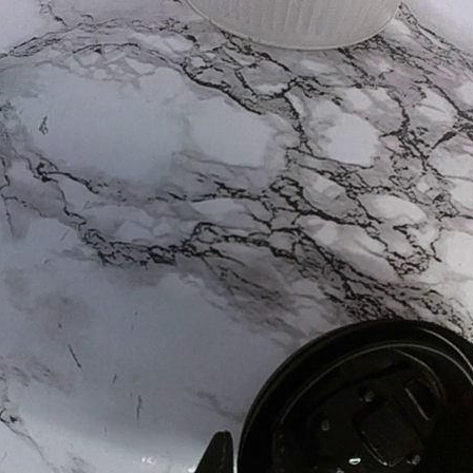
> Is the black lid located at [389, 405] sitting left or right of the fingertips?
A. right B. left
A
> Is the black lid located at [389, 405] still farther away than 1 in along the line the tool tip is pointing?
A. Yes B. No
B
